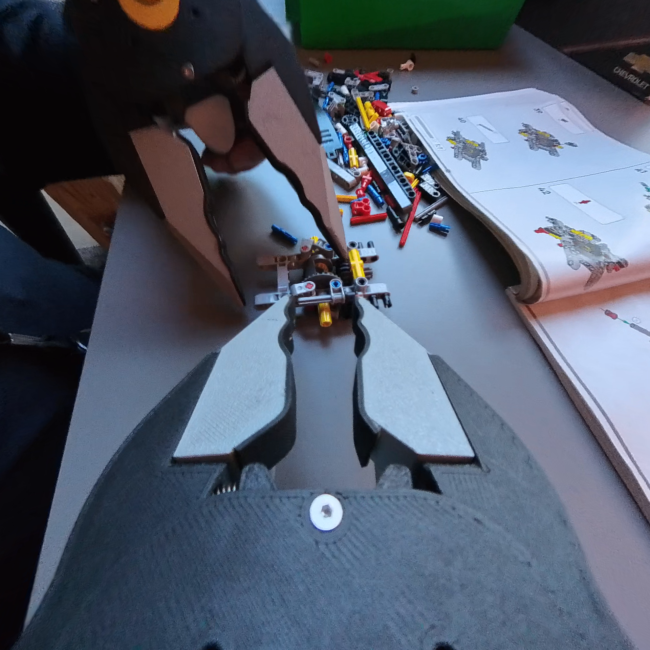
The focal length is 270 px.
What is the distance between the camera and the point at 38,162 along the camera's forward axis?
0.258 metres

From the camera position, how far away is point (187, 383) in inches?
3.22

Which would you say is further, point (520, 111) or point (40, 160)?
point (520, 111)

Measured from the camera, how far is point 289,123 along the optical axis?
0.144 metres

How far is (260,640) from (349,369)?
0.136 metres

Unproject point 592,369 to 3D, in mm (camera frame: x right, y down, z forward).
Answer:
(165, 27, 168)

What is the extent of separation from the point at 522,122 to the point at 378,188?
7.67 inches

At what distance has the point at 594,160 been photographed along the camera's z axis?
0.814 ft

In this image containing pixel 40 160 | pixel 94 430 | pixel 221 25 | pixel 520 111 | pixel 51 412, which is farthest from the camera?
pixel 520 111

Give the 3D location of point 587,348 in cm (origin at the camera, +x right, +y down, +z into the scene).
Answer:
(16.8, 1.5, 17.5)

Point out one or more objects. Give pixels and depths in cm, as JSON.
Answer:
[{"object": "yellow pin", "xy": [324, 313], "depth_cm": 16.9}]

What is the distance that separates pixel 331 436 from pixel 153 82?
196 millimetres

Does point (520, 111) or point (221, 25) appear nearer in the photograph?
point (221, 25)

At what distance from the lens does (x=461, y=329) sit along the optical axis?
18.4cm

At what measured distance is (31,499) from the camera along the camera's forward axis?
161 millimetres

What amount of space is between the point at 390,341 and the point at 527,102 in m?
0.390

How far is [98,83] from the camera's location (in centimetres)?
12.5

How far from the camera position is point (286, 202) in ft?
0.767
